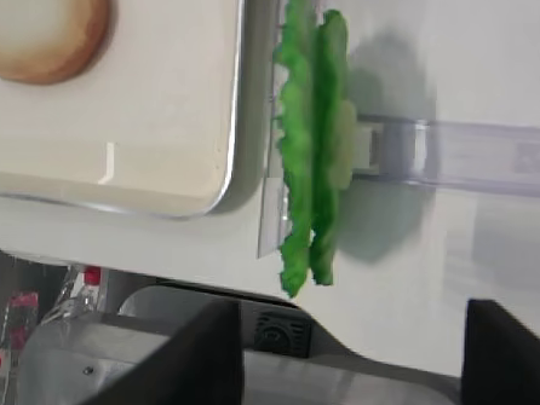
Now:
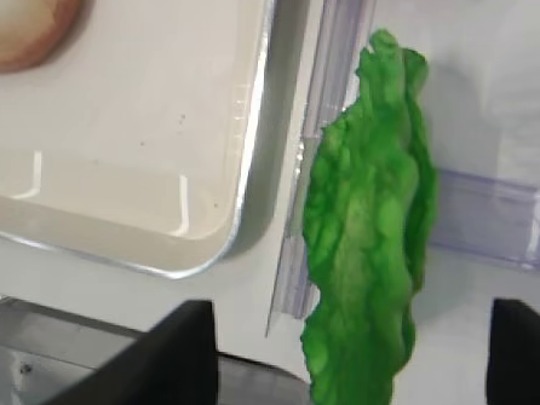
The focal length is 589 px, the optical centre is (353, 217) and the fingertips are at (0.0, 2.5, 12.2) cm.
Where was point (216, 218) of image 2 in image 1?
[216, 177]
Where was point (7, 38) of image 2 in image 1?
[52, 53]
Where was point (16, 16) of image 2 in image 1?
[58, 37]
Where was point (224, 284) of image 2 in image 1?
[225, 232]
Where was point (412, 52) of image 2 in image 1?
[339, 17]
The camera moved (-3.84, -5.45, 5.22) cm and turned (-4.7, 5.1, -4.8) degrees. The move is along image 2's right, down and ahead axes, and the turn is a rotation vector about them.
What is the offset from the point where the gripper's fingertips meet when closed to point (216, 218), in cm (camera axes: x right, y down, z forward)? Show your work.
In image 1: (216, 177)
Lens distortion: small
Corrected for the turn = (216, 177) rotated by (4.7, -5.1, 4.8) degrees = (164, 112)
Parallax in y = 112 - 218 = -106 px
Pixels from centre = 112 - 217 = -105 px
Depth = (focal length * move down - pixels from centre * move ahead) / parallax = (589 * (-5.45) - (-105) * 5.22) / (-106) = (-3210.05 - (-548.1)) / (-106) = -2661.95 / (-106) = 25.1 cm
Right of the camera = (x - centre x) * depth / focal length = (216 - 353) * 25.1 / 589 = -5.8 cm
Down from the camera = (y - centre y) * depth / focal length = (218 - 217) * 25.1 / 589 = 0.0 cm
Offset = (right, down, depth) - fingertips = (-5.8, 0.0, 25.1) - (0.0, 2.5, 12.2) = (-5.8, -2.5, 12.9) cm
Is that point where the fingertips would close? no
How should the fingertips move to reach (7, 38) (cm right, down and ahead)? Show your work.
In image 1: (52, 53)
Lens distortion: small
Corrected for the turn = (52, 53) rotated by (4.7, -5.1, 4.8) degrees = (-9, -40)
Parallax in y = -40 - 38 = -78 px
Pixels from centre = -40 - 217 = -257 px
Depth = (focal length * move down - pixels from centre * move ahead) / parallax = (589 * (-5.45) - (-257) * 5.22) / (-78) = (-3210.05 - (-1341.54)) / (-78) = -1868.51 / (-78) = 24.0 cm
Right of the camera: about -13.9 cm
Down from the camera: about -7.2 cm
Offset = (right, down, depth) - fingertips = (-13.9, -7.2, 24.0) - (0.0, 2.5, 12.2) = (-13.9, -9.7, 11.8) cm
Is that point where the fingertips would close? no
